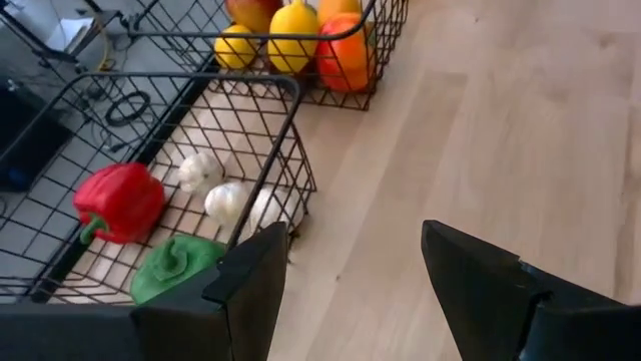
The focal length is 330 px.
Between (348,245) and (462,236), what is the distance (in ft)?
0.688

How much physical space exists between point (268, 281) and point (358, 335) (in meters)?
0.201

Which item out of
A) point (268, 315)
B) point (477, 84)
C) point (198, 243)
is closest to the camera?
point (268, 315)

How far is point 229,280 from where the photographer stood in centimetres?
6.7

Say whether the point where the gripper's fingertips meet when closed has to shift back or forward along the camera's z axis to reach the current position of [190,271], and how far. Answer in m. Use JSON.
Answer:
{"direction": "forward", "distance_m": 0.135}

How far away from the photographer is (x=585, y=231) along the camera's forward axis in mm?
248

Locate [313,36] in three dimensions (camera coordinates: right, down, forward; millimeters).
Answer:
(-8, -124, 274)

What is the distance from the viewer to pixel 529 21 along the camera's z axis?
369mm

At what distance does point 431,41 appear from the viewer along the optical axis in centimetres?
39.6

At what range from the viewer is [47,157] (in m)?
2.002

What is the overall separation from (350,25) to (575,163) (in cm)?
24.3

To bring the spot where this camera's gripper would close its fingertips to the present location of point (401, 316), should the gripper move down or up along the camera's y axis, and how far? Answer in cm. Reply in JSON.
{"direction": "down", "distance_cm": 8.5}

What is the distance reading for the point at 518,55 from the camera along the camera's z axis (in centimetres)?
34.9

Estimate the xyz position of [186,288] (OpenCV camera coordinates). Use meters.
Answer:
(-0.027, 0.021, 0.064)

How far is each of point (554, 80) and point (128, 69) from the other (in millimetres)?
2581

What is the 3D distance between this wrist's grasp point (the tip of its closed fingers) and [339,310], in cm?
18.2

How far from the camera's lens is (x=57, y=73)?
240.7 cm

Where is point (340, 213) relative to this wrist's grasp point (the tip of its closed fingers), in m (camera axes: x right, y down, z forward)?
(0.006, 0.009, 0.204)

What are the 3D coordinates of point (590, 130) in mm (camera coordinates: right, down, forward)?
(239, -47, 286)

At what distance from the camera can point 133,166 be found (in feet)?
1.104

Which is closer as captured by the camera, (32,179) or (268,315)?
(268,315)

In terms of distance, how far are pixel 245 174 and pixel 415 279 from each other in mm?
214

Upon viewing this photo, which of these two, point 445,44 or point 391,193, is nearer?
point 391,193

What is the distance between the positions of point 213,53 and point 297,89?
11.56 inches

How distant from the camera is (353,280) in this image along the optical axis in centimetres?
27.8

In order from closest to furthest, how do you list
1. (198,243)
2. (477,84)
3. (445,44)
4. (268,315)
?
(268,315)
(198,243)
(477,84)
(445,44)

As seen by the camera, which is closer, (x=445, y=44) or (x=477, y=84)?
(x=477, y=84)
